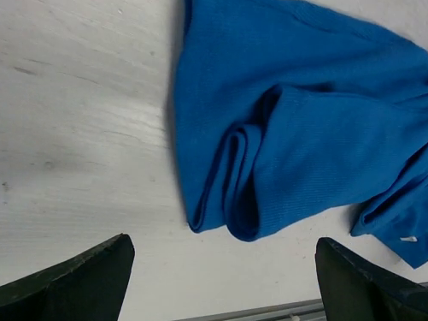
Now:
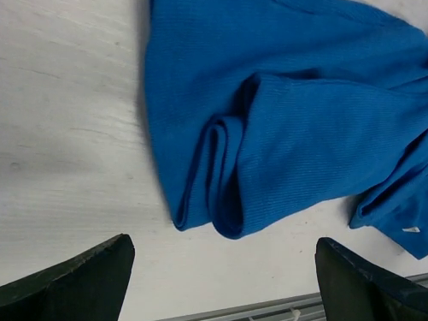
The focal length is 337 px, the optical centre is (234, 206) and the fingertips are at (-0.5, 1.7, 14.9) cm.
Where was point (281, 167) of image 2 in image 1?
[294, 174]
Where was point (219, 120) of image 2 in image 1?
[240, 127]
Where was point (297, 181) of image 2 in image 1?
[309, 187]
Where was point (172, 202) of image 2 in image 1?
[190, 205]
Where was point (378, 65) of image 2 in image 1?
[385, 81]
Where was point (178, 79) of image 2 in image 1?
[204, 88]
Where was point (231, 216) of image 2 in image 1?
[245, 220]
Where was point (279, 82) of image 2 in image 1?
[298, 93]
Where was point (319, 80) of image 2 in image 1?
[332, 93]
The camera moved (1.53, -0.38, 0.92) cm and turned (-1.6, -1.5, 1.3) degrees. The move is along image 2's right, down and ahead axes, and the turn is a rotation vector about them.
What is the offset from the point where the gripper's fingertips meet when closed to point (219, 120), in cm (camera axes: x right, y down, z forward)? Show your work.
In image 1: (240, 127)
Lens distortion: small
With the camera's turn undone = (240, 127) rotated by (1.6, 1.5, -1.3) degrees = (247, 117)
Parallax in x = 247 − 219 = 28 px
Pixels from centre = 247 − 234 = 13 px
Depth = (focal length × move right − pixels from centre × move ahead) / parallax = (337 × 1.53 − 13 × 0.92) / 28 = (515.61 − 11.96) / 28 = 503.65 / 28 = 18.0 cm
Right of the camera = (x − centre x) × depth / focal length = (219 − 234) × 18.0 / 337 = -0.8 cm
Down from the camera = (y − centre y) × depth / focal length = (120 − 206) × 18.0 / 337 = -4.6 cm
Offset = (right, down, depth) − fingertips = (-0.8, -4.6, 18.0) − (-0.5, 1.7, 14.9) = (-0.3, -6.3, 3.1) cm
Would the fingertips close on that exact spot? no
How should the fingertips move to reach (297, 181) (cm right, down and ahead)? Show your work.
In image 1: (309, 187)
Lens distortion: small
With the camera's turn undone = (309, 187) rotated by (1.6, 1.5, -1.3) degrees = (318, 176)
Parallax in x = 318 − 297 = 21 px
Pixels from centre = 318 − 234 = 84 px
Depth = (focal length × move right − pixels from centre × move ahead) / parallax = (337 × 1.53 − 84 × 0.92) / 21 = (515.61 − 77.28) / 21 = 438.33 / 21 = 20.9 cm
Right of the camera = (x − centre x) × depth / focal length = (297 − 234) × 20.9 / 337 = 3.9 cm
Down from the camera = (y − centre y) × depth / focal length = (181 − 206) × 20.9 / 337 = -1.6 cm
Offset = (right, down, depth) − fingertips = (3.9, -1.6, 20.9) − (-0.5, 1.7, 14.9) = (4.4, -3.3, 6.0) cm
Would the fingertips close on that exact spot? no
